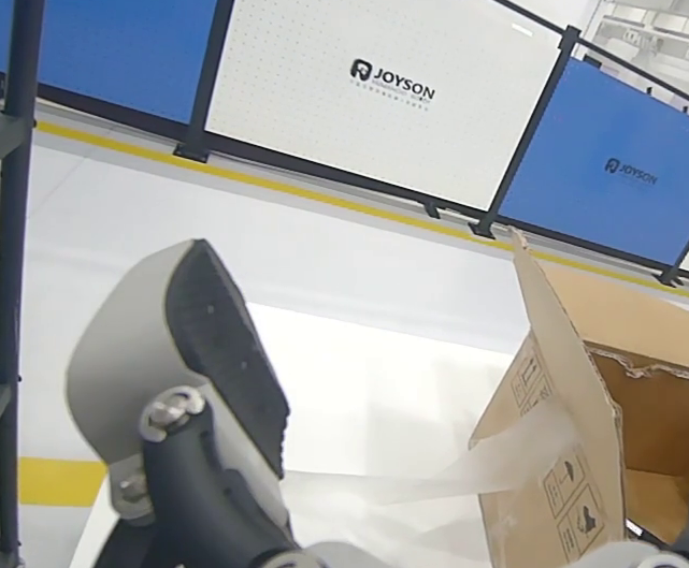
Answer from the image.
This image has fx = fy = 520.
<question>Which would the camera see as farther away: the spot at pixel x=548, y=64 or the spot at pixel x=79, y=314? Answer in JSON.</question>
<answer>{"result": "spot at pixel x=548, y=64"}</answer>
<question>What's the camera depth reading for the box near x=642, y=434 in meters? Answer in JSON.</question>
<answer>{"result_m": 0.55}</answer>
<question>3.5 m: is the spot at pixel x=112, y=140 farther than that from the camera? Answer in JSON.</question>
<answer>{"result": false}</answer>
